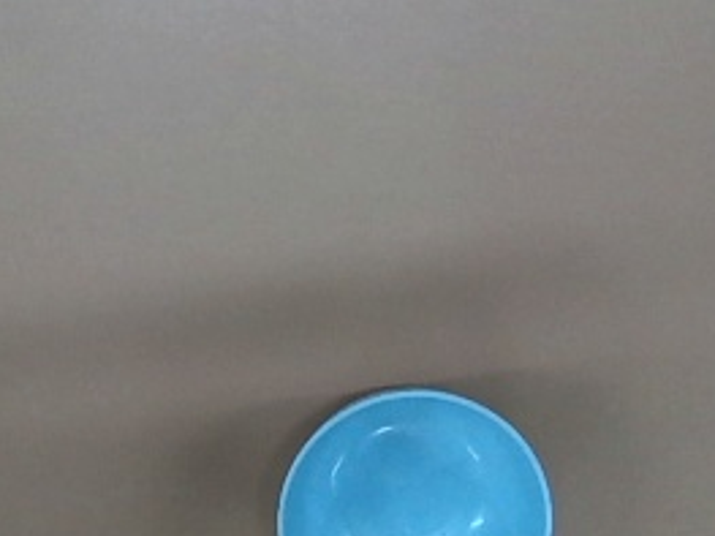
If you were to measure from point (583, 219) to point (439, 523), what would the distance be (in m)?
0.18

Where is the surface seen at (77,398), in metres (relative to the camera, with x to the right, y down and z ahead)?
(-0.148, 0.068, 0.552)

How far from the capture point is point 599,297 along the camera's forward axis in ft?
1.84

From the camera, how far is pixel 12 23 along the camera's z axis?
1.677 ft

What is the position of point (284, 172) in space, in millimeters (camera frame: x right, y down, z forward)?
(-38, -49, 535)

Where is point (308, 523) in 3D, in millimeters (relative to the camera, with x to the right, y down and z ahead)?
(-26, 132, 555)

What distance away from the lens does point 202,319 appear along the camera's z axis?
21.58 inches

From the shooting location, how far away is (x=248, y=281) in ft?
1.79

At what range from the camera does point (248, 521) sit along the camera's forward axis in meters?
0.57

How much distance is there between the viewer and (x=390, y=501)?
57.0 cm

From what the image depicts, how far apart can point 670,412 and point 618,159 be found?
139mm

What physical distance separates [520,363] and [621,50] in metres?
0.17

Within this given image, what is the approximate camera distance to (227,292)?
54.6 centimetres

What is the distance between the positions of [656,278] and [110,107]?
296 mm

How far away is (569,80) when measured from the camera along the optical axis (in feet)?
1.76

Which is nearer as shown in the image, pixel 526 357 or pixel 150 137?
pixel 150 137

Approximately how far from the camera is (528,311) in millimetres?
559

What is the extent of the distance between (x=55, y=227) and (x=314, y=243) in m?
0.13

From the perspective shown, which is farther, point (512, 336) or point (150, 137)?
point (512, 336)

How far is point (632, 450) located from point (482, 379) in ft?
0.30
